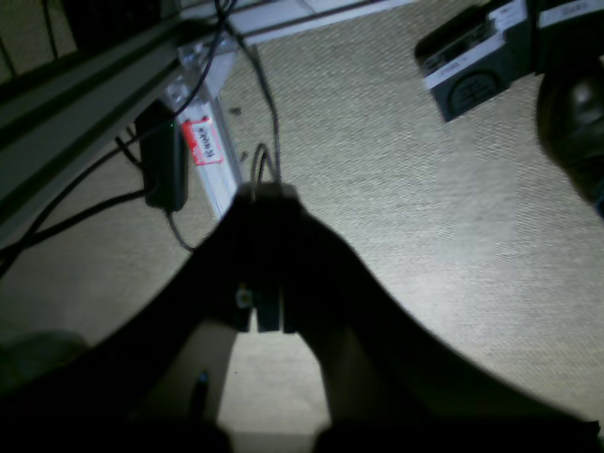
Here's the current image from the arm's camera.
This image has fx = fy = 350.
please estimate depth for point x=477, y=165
It's about 66.5 centimeters away.
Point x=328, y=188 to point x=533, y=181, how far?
Estimated: 38.2 centimeters.
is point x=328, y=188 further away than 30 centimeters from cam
Yes
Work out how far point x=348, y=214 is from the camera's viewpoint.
About 72.8 centimeters.
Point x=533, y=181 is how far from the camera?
The depth is 68.0 centimeters.
